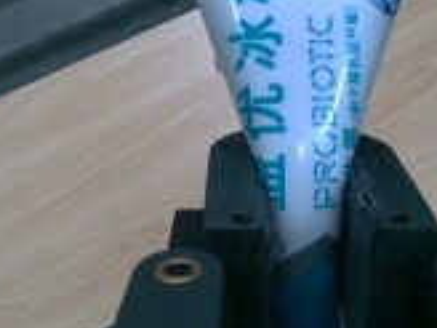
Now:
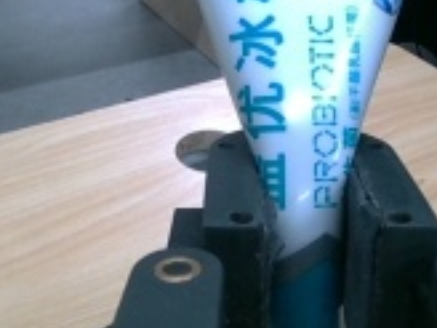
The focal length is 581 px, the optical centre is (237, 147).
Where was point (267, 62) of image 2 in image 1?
moved
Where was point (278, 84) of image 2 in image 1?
moved
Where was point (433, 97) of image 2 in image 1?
out of view
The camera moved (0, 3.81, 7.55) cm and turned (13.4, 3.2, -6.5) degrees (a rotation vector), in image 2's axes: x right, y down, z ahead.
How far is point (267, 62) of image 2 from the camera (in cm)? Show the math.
Same point in image 1: it moved, so can't triangulate
Estimated depth ≈ 8.3 cm
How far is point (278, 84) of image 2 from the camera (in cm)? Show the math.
Same point in image 1: it moved, so can't triangulate
Estimated depth ≈ 8.4 cm
